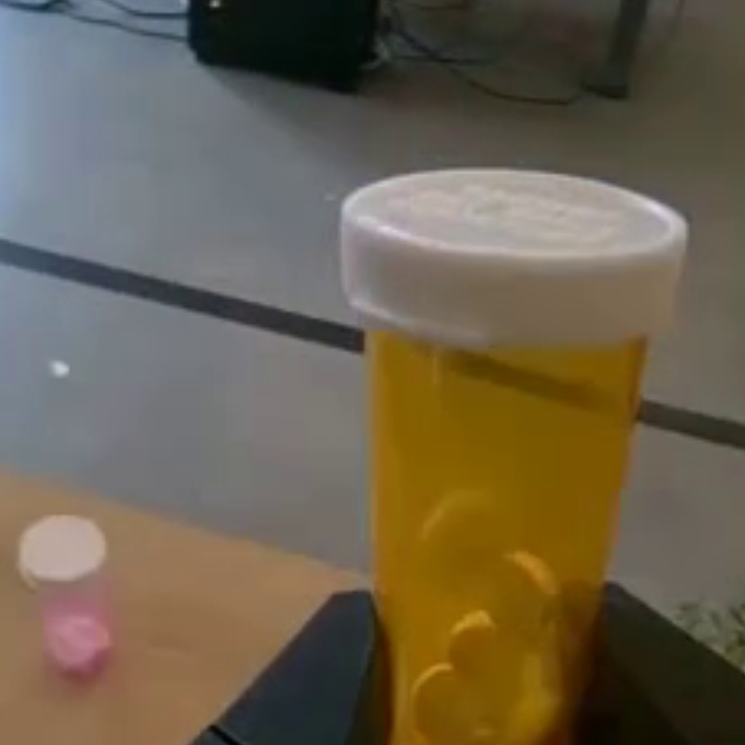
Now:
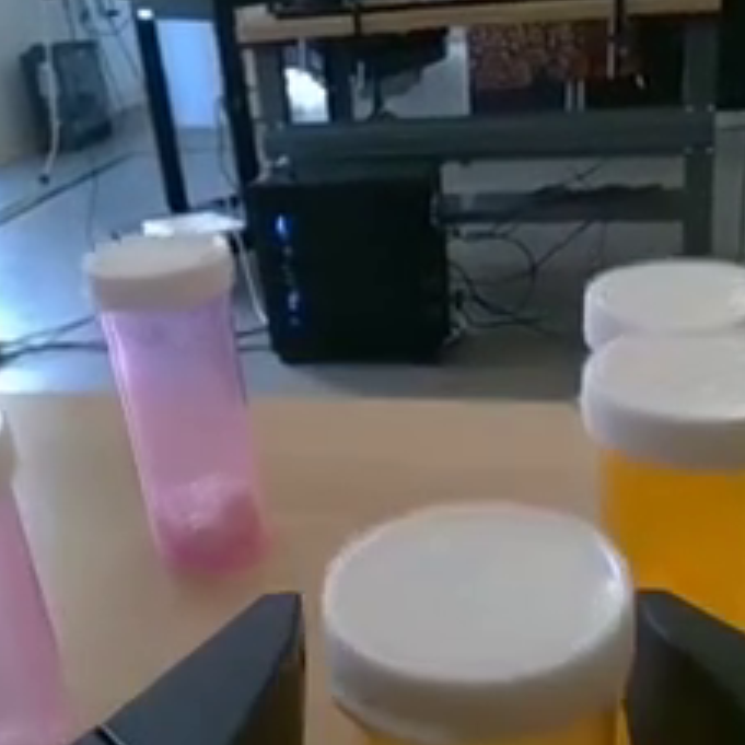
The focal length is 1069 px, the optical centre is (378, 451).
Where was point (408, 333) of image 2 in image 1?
[328, 58]
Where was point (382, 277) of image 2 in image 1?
out of view
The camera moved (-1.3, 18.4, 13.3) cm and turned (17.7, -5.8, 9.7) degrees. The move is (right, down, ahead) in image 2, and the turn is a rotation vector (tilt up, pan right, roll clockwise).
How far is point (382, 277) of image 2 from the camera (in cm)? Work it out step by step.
Match in image 1: out of view, so can't triangulate
Estimated depth ≈ 282.0 cm
